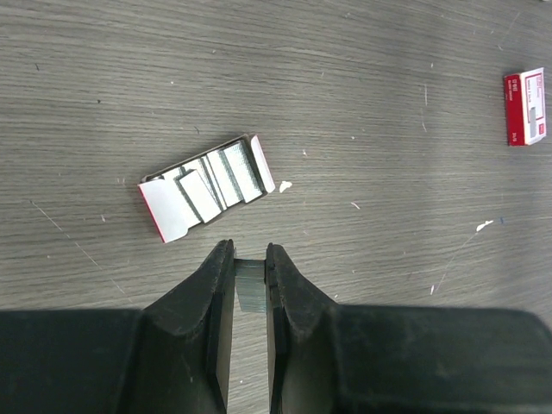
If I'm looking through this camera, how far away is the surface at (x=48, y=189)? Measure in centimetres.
18.3 centimeters
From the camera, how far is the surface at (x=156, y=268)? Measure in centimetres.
21.5 centimeters
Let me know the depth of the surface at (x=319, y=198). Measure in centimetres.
26.9 centimeters
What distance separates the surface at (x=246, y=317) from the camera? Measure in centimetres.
24.9 centimeters
